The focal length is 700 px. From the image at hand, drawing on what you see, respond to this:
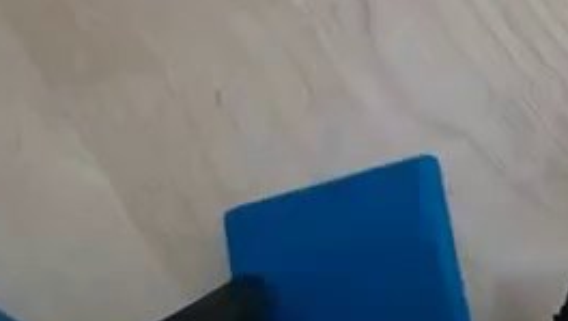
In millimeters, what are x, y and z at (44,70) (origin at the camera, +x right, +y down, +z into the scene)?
(-44, -17, 136)

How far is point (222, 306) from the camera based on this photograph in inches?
3.55

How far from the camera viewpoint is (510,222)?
0.125 metres

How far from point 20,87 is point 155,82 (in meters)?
0.025

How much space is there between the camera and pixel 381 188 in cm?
10.6

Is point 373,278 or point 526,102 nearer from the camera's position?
point 373,278

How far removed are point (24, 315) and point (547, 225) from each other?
3.75 inches

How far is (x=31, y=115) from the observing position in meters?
0.134

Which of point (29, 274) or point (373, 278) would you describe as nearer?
point (373, 278)

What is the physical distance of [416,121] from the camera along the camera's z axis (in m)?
0.130

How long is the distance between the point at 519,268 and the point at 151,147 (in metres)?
0.071

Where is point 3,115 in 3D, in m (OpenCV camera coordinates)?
(-0.051, -0.008, 0.134)

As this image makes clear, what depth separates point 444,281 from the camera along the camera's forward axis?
0.329 ft

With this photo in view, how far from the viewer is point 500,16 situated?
0.134 m

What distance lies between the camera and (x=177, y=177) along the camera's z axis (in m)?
0.130

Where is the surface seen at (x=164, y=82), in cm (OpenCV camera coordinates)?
(-2.2, -1.4, 13.4)

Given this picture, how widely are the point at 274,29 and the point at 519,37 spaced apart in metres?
0.048

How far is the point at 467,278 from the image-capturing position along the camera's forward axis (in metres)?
0.123

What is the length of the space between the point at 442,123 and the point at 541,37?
27 millimetres
